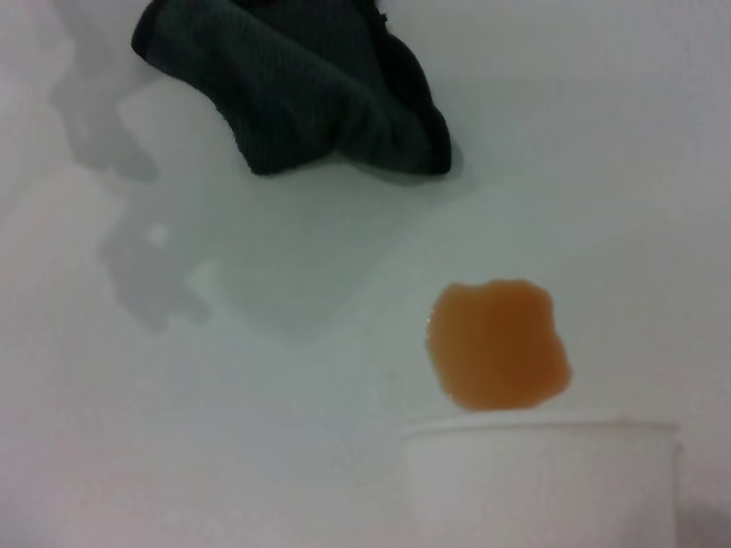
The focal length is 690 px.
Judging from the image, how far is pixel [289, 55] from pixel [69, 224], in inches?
roughly 4.3in
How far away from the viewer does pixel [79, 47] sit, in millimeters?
roughly 313mm
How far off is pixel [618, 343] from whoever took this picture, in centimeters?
roughly 23.0cm
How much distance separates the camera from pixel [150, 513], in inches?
roughly 8.8in
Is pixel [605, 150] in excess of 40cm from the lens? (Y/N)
N
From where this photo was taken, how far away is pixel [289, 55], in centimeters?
roughly 24.8cm
